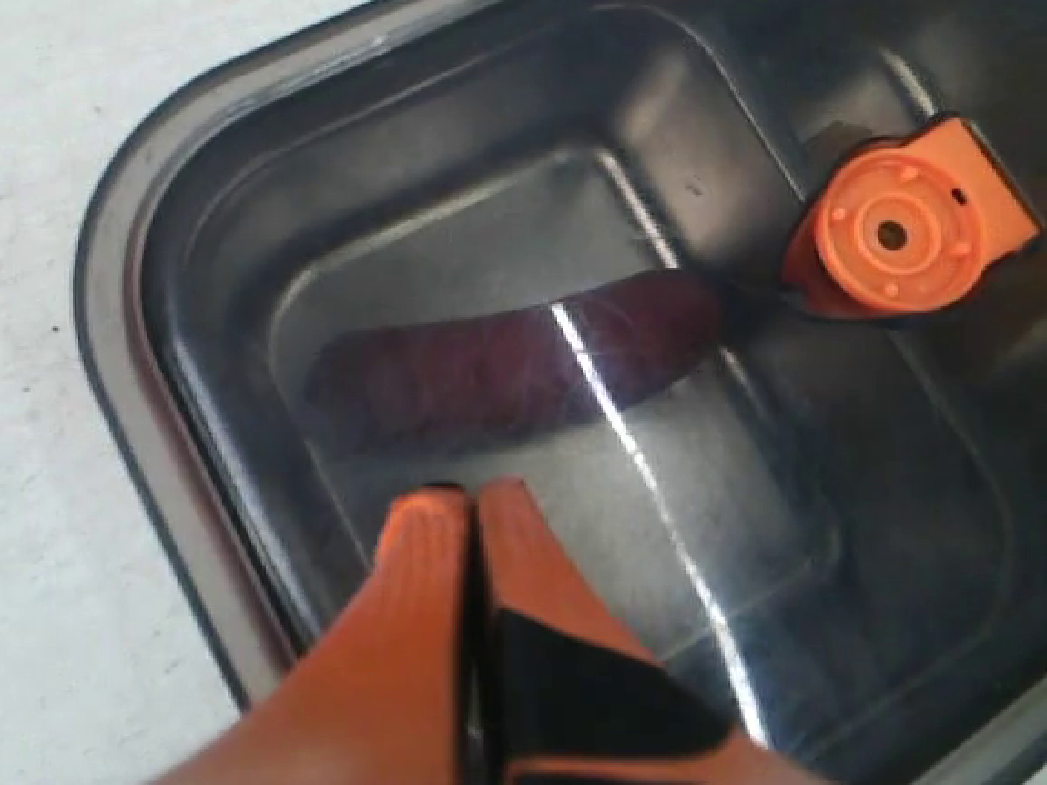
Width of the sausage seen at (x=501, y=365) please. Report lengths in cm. Roughly 2.8 cm.
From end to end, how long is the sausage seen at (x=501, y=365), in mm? Roughly 97 mm.
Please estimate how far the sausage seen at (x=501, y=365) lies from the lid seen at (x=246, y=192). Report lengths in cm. Roughly 6.3 cm.
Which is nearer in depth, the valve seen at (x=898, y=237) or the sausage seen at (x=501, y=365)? The valve.
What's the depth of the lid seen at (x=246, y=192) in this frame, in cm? Roughly 16.5 cm.
